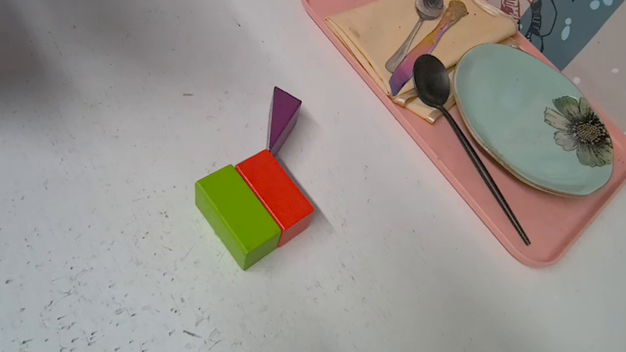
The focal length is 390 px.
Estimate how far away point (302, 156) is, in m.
0.342
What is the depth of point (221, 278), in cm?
27.1
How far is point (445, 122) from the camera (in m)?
0.415
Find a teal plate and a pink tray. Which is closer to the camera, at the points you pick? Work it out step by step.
Teal plate: pixel (533, 121), depth: about 44.8 cm
Pink tray: pixel (552, 218), depth: about 38.8 cm
Compare the depths: 38.8 < 44.8
Closer to the camera: pink tray
